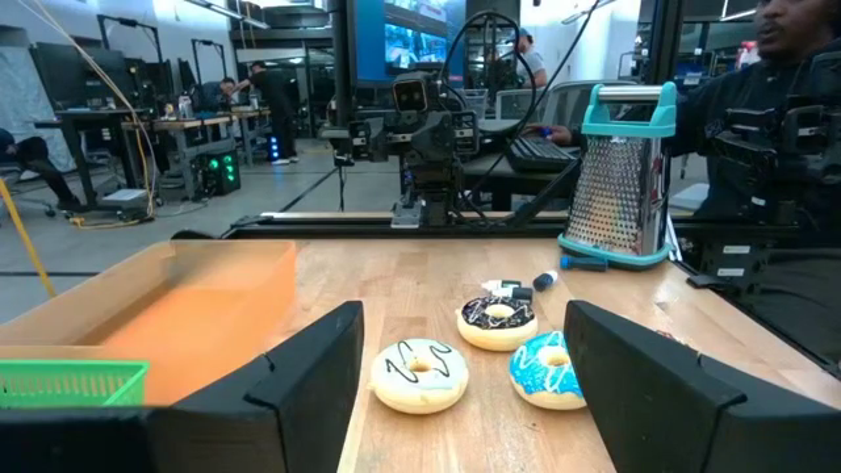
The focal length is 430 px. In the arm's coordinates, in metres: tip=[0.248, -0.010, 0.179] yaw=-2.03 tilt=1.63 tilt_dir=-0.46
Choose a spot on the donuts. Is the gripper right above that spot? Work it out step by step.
Donuts: at (421, 373)
Spot straight below the gripper: below the picture
Offset right in the picture ≈ -0.017 m
Offset up in the picture ≈ 0.204 m
Picture right, in the arm's axes = (cos(yaw), sin(yaw)) = (cos(-2.03), sin(-2.03)) = (-0.443, -0.896)
Picture up, in the arm's axes = (-sin(yaw), cos(yaw)) = (0.896, -0.443)
Move = offset right × picture right + offset up × picture up = -0.017 × (-0.443, -0.896) + 0.204 × (0.896, -0.443) = (0.190, -0.075) m
Goal = tip + move = (0.248, -0.010) + (0.190, -0.075) = (0.438, -0.085) m
Distance to move = √(0.190² + (-0.075)²) = 0.204 m
Lined up (within 0.02 m)? 0.204 ≥ 0.02, so no
